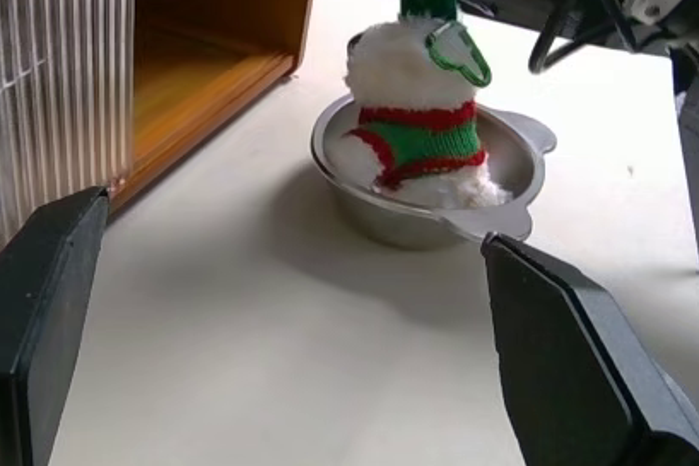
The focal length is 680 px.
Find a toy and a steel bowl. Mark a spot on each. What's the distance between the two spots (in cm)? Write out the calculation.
Toy: pixel (416, 75), depth ~ 32.2 cm
Steel bowl: pixel (518, 140), depth ~ 36.1 cm
Offset in the image plane ~ 7.0 cm
Depth offset = 36.1 - 32.2 = 3.9 cm
Straight-line distance = sqrt(offset in the image plane**2 + depth offset**2) = sqrt(7.0**2 + 3.9**2) = 8.0 cm
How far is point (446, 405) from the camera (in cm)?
25.7
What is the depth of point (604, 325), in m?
0.08
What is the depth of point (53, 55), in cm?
24.5
